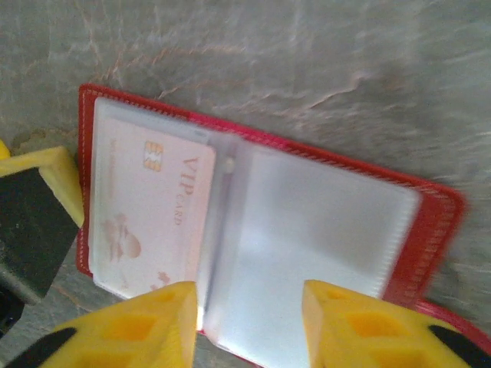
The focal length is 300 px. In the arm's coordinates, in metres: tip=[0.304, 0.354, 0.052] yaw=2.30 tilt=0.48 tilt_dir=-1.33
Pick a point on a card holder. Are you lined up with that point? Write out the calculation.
Card holder: at (297, 211)
Where the gripper would land: (280, 254)
Error right in the image ~ 0.005 m
Error up in the image ~ 0.018 m
Image right, in the arm's axes = (cos(yaw), sin(yaw)) = (cos(2.30), sin(2.30)) = (-0.666, 0.746)
Image up, in the arm's axes = (-sin(yaw), cos(yaw)) = (-0.746, -0.666)
Move = error right * image right + error up * image up = 0.005 * (-0.666, 0.746) + 0.018 * (-0.746, -0.666) = (-0.017, -0.008) m
New position = tip + move = (0.304, 0.354) + (-0.017, -0.008) = (0.287, 0.346) m
Length of the move = sqrt((-0.017)**2 + (-0.008)**2) = 0.019 m
Lined up (within 0.02 m)? 0.019 < 0.02, so yes
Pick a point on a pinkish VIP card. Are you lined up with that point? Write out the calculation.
Pinkish VIP card: at (152, 175)
Where the gripper would land: (280, 254)
Error right in the image ~ -0.058 m
Error up in the image ~ 0.028 m
Image right, in the arm's axes = (cos(yaw), sin(yaw)) = (cos(2.30), sin(2.30)) = (-0.666, 0.746)
Image up, in the arm's axes = (-sin(yaw), cos(yaw)) = (-0.746, -0.666)
Move = error right * image right + error up * image up = -0.058 * (-0.666, 0.746) + 0.028 * (-0.746, -0.666) = (0.018, -0.062) m
New position = tip + move = (0.304, 0.354) + (0.018, -0.062) = (0.322, 0.292) m
Length of the move = sqrt(0.018**2 + (-0.062)**2) = 0.065 m
Lined up (within 0.02 m)? 0.065 >= 0.02, so no
